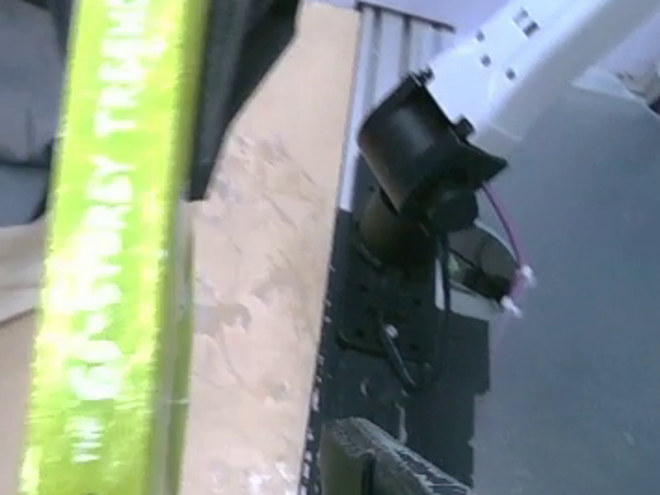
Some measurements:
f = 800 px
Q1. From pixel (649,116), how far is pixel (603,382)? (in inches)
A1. About 12.8 inches apart.

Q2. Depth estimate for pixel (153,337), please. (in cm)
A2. Maybe 13.6 centimeters.

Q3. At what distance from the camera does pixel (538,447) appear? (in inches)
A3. It's roughly 22.7 inches from the lens.

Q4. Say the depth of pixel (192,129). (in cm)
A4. Roughly 17.2 centimeters from the viewpoint.

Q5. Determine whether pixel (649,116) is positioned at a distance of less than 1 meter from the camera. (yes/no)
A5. yes

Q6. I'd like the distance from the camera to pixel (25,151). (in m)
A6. Roughly 0.576 meters from the viewpoint.

